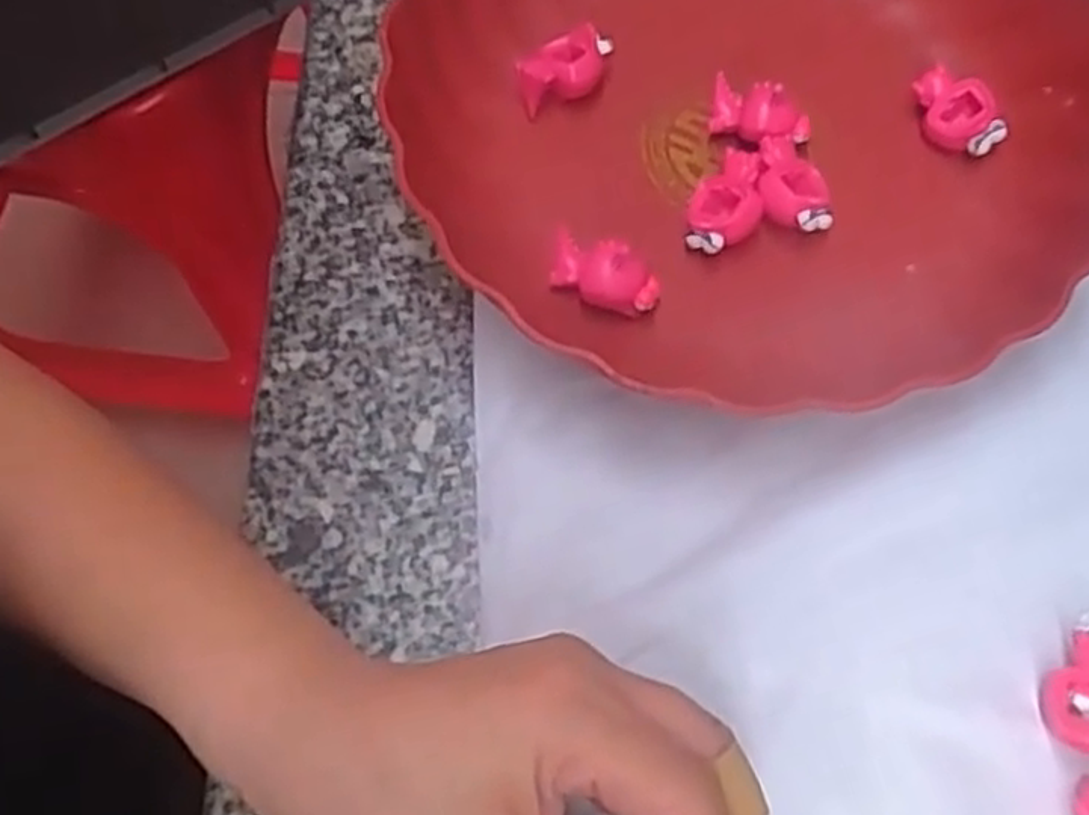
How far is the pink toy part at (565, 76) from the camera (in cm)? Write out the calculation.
Edge pixels: (519, 90), (614, 46)
True size ≈ 3.9 cm
Size in pixels = √((614 − 519)² + (90 − 46)²) = 105 px
Focal length ≈ 1040 px
Distance = focal length × true size ÷ size in pixels = 1040 × 3.9 ÷ 105 = 38.6 cm
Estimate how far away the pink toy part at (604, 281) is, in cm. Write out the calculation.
Edge pixels: (553, 263), (660, 290)
True size ≈ 3.7 cm
Size in pixels = √((660 − 553)² + (290 − 263)²) = 110 px
Distance = focal length × true size ÷ size in pixels = 1040 × 3.7 ÷ 110 = 35.0 cm
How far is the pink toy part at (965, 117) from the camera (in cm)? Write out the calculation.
Edge pixels: (919, 124), (1006, 124)
True size ≈ 3.2 cm
Size in pixels = 1006 − 919 = 87 px
Distance = focal length × true size ÷ size in pixels = 1040 × 3.2 ÷ 87 = 38.3 cm
